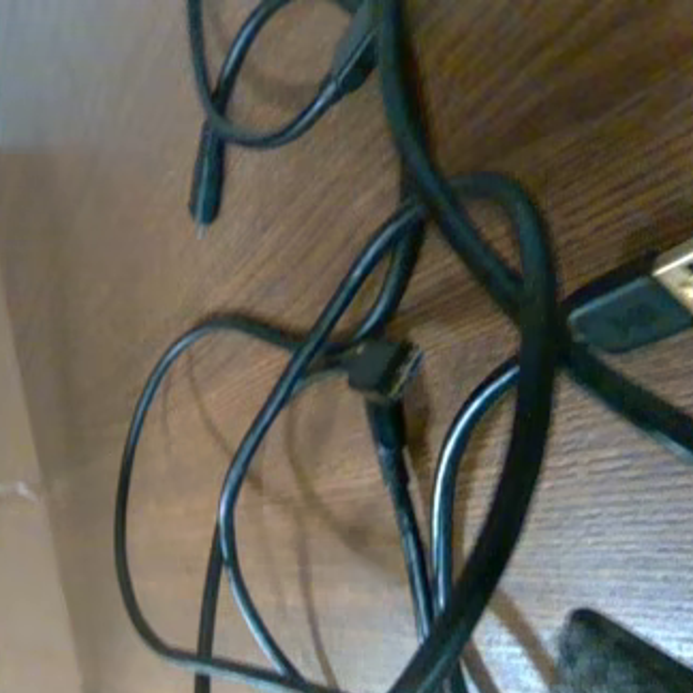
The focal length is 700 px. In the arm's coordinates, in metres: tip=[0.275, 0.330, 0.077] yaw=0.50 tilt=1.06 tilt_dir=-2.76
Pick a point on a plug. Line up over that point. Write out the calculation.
Plug: pixel (644, 302)
Going straight down, the gripper lands at: (666, 493)
Offset right in the picture ≈ -0.004 m
Offset up in the picture ≈ 0.038 m
Picture right, in the arm's axes = (cos(yaw), sin(yaw)) = (cos(0.50), sin(0.50)) = (0.878, 0.479)
Picture up, in the arm's axes = (-sin(yaw), cos(yaw)) = (-0.479, 0.878)
Move = offset right · picture right + offset up · picture up = -0.004 · (0.878, 0.479) + 0.038 · (-0.479, 0.878) = (-0.022, 0.031) m
Goal = tip + move = (0.275, 0.330) + (-0.022, 0.031) = (0.253, 0.361) m
Length of the move = √((-0.022)² + 0.031²) = 0.038 m
Lined up to begin with (within 0.02 m)? 0.038 ≥ 0.02, so no
